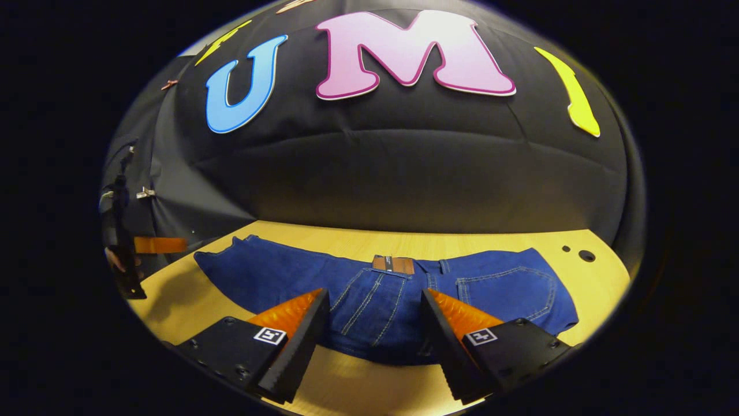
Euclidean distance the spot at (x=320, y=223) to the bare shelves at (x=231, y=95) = not in this picture
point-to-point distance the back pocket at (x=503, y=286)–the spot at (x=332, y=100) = 42.3 cm
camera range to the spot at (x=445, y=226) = 38.7 cm
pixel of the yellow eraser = no yellow eraser in this image
